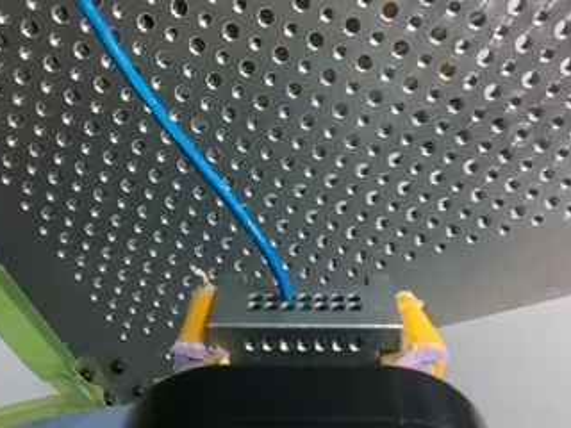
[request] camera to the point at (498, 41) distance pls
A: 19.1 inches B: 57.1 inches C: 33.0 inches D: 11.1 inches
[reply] D
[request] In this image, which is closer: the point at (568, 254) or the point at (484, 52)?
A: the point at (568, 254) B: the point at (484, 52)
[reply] B
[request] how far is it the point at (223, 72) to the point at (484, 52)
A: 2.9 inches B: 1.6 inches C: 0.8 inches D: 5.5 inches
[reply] D
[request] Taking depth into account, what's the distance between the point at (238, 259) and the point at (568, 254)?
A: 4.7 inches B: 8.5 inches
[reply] B
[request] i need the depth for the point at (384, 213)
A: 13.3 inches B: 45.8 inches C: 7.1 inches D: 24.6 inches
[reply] A
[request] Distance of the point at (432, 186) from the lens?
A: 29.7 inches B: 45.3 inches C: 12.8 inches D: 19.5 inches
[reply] C
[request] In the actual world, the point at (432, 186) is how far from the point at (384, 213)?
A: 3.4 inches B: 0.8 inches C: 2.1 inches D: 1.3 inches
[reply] D
